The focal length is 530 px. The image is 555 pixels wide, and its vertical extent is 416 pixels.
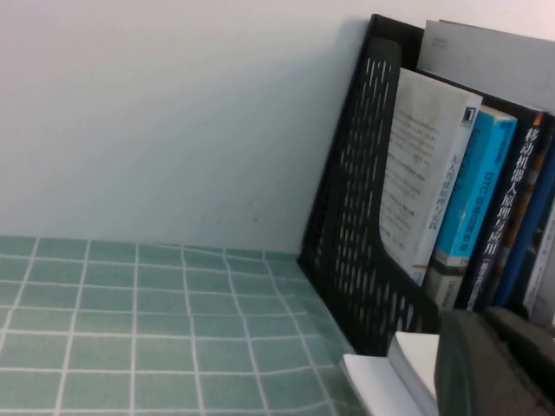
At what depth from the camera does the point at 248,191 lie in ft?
1.99

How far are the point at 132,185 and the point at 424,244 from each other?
12.38 inches

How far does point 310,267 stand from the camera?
0.62m

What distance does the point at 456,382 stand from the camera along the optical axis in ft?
0.33

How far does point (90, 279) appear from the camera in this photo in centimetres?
51.4

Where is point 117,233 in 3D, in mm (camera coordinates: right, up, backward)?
(-179, -22, -586)

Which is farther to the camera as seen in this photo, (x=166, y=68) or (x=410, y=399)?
(x=166, y=68)

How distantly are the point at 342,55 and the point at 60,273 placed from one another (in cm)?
36.3

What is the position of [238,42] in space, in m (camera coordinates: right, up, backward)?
(-0.041, 0.172, -0.532)

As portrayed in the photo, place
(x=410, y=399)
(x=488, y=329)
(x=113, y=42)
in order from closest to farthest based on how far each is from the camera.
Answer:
(x=488, y=329)
(x=410, y=399)
(x=113, y=42)

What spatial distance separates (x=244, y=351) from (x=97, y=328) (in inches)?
4.94

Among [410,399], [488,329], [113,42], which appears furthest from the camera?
[113,42]

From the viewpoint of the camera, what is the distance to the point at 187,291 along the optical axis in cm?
53.4

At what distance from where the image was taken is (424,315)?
0.40 metres

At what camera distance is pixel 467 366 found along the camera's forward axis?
0.295 ft

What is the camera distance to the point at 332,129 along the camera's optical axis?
601mm

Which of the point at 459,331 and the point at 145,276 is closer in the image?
the point at 459,331

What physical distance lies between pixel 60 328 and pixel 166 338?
0.284 feet

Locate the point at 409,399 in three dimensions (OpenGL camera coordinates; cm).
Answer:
(8.1, -11.5, -32.9)

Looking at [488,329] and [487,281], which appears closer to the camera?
[488,329]

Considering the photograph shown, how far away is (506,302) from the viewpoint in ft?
1.40

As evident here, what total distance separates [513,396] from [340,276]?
0.47m

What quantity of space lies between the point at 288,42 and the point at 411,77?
149mm
